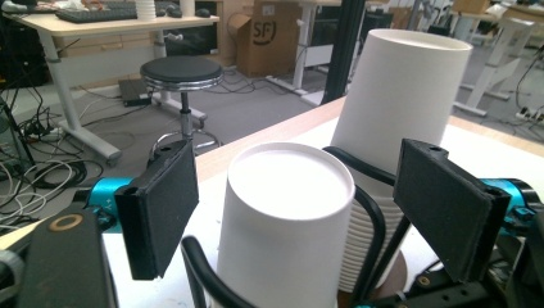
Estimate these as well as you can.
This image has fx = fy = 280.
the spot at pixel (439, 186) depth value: 8 centimeters
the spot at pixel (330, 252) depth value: 11 centimeters
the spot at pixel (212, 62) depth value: 119 centimeters
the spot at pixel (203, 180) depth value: 35 centimeters
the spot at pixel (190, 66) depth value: 112 centimeters
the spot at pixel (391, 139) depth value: 16 centimeters
